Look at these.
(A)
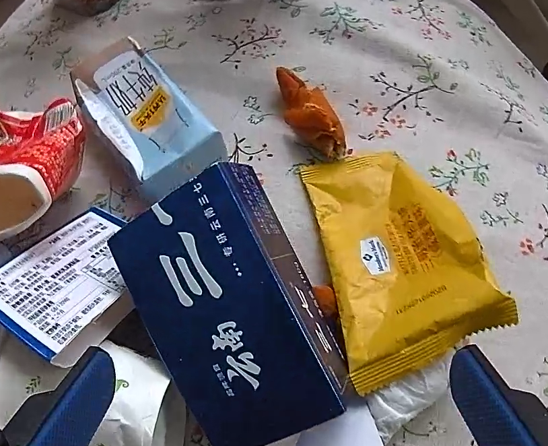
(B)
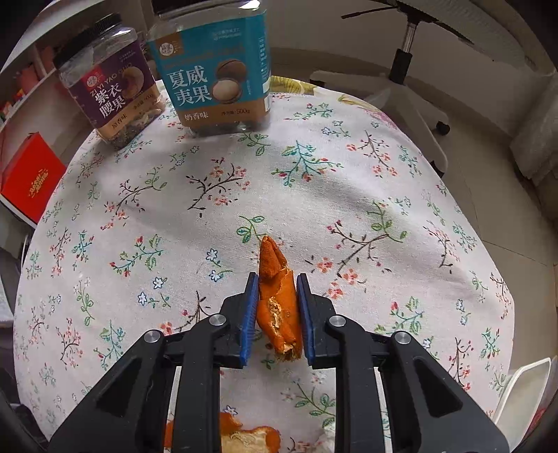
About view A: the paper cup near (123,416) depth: 5.4 inches.
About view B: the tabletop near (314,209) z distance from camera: 6.1 inches.
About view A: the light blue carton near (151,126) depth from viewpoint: 9.0 inches.
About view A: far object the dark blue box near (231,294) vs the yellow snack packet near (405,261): The yellow snack packet.
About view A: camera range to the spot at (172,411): 6.8 inches.
